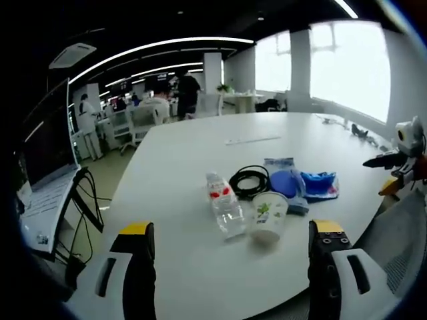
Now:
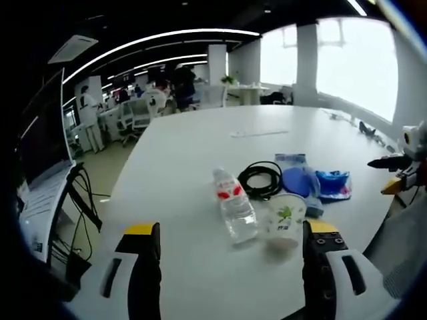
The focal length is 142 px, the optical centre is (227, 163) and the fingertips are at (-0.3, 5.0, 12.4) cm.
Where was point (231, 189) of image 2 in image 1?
[221, 189]
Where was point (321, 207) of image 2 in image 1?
[306, 205]
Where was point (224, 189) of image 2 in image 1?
[215, 189]
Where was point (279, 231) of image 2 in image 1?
[258, 225]
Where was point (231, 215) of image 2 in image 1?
[221, 213]
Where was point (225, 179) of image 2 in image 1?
[216, 181]
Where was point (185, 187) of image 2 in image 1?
[181, 190]
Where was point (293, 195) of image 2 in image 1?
[273, 193]
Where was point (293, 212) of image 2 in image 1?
[271, 207]
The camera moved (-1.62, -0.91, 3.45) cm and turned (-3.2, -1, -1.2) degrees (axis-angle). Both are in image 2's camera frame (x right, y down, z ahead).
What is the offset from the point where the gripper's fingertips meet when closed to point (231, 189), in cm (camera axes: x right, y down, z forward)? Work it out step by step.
Same point in image 1: (221, 189)
Lens distortion: small
Without the rotation = (221, 189) rotated by (3.2, 1, 1.2) degrees = (223, 181)
Shift in x = 223 - 231 = -8 px, too small to triangulate
Estimated depth ~ 25.5 cm
Right of the camera = (x - centre x) * depth / focal length = (231 - 227) * 25.5 / 142 = 0.7 cm
Down from the camera = (y - centre y) * depth / focal length = (189 - 163) * 25.5 / 142 = 4.7 cm
From the fingertips = (right, down, depth) - fingertips = (0.7, 4.7, 25.5) - (-0.3, 5.0, 12.4) = (1.0, -0.3, 13.1) cm
Would the fingertips close on that exact spot? no
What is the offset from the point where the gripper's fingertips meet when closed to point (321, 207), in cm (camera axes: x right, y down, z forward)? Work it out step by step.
Same point in image 1: (306, 205)
Lens distortion: too large to triangulate
Estimated depth ~ 25.0 cm
Right of the camera ~ 20.5 cm
Down from the camera ~ 9.5 cm
From the fingertips = (right, down, depth) - fingertips = (20.5, 9.5, 25.0) - (-0.3, 5.0, 12.4) = (20.8, 4.5, 12.6) cm
Would the fingertips close on that exact spot? no
